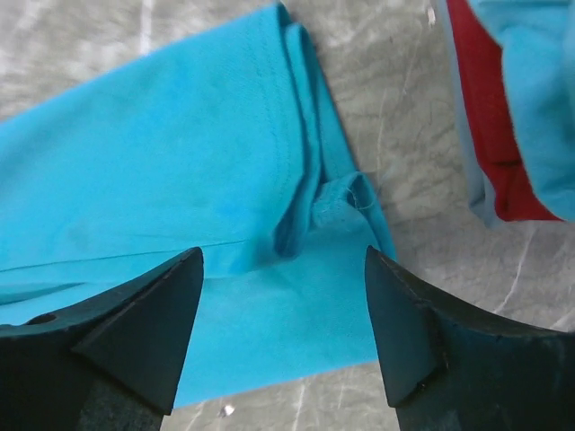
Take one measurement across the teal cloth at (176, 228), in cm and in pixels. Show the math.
Physical size ≈ 21.4 cm
Edge pixels: (114, 71), (240, 391)
Apparent size = √((240 − 114)² + (391 − 71)²) = 344 px
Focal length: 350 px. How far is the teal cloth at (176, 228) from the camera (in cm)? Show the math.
Distance = focal length × physical size / apparent size = 350 × 21.4 / 344 = 21.8 cm
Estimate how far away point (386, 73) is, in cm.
18.2
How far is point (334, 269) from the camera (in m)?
0.20
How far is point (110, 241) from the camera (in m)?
0.23
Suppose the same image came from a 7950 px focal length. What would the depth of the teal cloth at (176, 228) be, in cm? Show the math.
Distance = focal length × physical size / apparent size = 7950 × 21.4 / 344 = 494.6 cm
